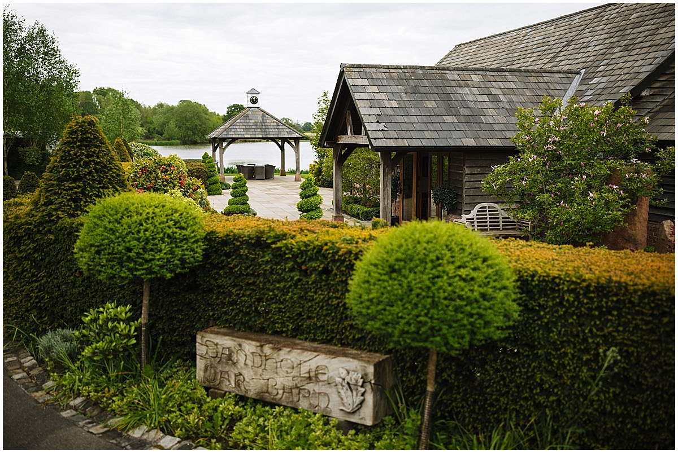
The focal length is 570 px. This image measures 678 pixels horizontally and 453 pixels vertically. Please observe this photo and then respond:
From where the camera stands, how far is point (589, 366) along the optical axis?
4441mm

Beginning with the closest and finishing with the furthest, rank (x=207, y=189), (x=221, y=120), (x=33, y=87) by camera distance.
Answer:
1. (x=207, y=189)
2. (x=33, y=87)
3. (x=221, y=120)

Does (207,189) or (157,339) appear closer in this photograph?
(157,339)

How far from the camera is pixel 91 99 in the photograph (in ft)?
203

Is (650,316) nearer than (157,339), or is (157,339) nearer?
(650,316)

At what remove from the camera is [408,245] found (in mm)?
4363

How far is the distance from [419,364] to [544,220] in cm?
706

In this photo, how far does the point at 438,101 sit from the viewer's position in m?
12.9

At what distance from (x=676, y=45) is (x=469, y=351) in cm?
705

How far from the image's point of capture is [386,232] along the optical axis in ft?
18.5

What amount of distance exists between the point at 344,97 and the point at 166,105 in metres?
63.7

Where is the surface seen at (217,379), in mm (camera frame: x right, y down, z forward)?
(-1241, 1573, 5824)

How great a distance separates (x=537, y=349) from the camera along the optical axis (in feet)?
15.2

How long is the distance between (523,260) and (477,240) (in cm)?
57

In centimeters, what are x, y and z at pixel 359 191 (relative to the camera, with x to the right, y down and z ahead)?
(69, -121, 1962)

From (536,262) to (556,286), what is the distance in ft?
1.17

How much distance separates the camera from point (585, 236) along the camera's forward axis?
962 cm

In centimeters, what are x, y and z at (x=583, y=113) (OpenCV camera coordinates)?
(416, -192, 966)

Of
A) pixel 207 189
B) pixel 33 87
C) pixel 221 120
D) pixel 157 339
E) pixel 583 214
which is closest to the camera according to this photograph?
pixel 157 339

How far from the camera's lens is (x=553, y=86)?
1430 cm

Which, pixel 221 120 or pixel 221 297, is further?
pixel 221 120

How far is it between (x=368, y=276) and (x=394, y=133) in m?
7.85

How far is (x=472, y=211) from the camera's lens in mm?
12555
